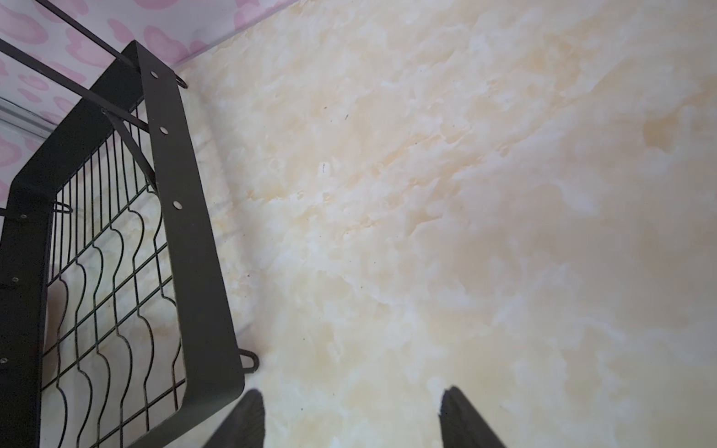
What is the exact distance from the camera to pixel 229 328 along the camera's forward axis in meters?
0.232

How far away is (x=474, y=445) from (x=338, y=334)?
164mm

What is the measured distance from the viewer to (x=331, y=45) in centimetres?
31.7

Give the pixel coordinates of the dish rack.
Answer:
(193, 221)

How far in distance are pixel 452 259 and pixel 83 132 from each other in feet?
1.709

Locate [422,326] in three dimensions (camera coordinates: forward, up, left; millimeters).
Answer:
(204, -64, -42)

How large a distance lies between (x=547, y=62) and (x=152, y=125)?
1.102 ft

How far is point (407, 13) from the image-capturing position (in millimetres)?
285

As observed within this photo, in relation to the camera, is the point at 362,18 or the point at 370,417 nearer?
the point at 370,417

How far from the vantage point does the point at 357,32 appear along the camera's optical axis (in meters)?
0.306

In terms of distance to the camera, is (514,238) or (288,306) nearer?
(514,238)

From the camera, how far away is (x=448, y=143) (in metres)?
0.232

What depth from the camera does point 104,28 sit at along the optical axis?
436mm

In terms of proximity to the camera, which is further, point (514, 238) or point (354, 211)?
point (354, 211)

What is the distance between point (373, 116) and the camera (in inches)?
10.58

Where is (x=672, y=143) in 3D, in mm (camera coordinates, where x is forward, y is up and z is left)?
(176, 41, -173)

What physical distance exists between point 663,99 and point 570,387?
16.1 centimetres

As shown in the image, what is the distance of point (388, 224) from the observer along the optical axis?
0.768ft
